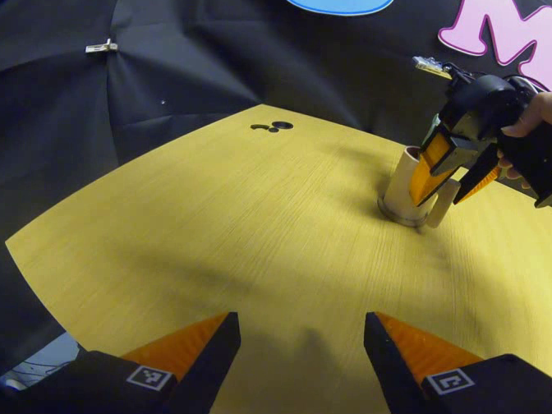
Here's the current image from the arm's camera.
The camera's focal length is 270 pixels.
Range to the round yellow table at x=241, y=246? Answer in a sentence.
The depth of the round yellow table at x=241, y=246 is 30.1 centimeters.

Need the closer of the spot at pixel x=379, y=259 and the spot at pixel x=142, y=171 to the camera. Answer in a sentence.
Of the spot at pixel x=379, y=259 and the spot at pixel x=142, y=171, the shallower in depth is the spot at pixel x=379, y=259.

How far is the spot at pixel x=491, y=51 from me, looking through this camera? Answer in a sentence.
In this image, the depth of the spot at pixel x=491, y=51 is roughly 33.3 centimeters.

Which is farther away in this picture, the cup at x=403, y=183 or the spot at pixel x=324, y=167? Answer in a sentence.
Checking the cup at x=403, y=183 against the spot at pixel x=324, y=167, the farther from the camera turns out to be the spot at pixel x=324, y=167.

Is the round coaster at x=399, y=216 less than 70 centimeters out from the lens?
yes

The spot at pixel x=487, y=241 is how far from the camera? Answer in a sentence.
The spot at pixel x=487, y=241 has a depth from the camera of 33.9 centimeters.

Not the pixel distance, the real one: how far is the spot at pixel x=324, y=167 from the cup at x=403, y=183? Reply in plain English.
Straight-line distance, the spot at pixel x=324, y=167 to the cup at x=403, y=183: 17.8 centimeters.

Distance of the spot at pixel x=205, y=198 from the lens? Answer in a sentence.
In this image, the depth of the spot at pixel x=205, y=198 is roughly 36.5 centimeters.

